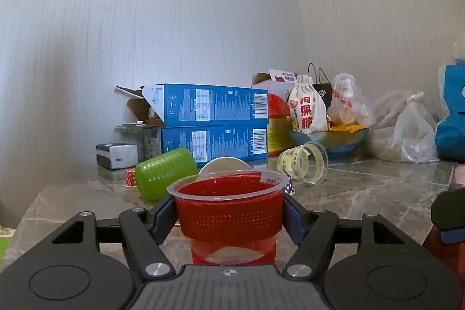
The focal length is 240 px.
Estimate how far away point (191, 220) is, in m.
0.12
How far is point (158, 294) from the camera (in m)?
0.05
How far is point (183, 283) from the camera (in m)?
0.05
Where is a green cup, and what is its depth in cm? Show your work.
Position in the image: (167, 173)
Endpoints: (137, 188), (194, 160)
Size in pixels = √((194 − 137)² + (188 − 160)²) = 64 px
Actual size ≈ 9.3 cm
Distance from the camera = focal length × actual size / size in pixels = 240 × 9.3 / 64 = 34.9 cm
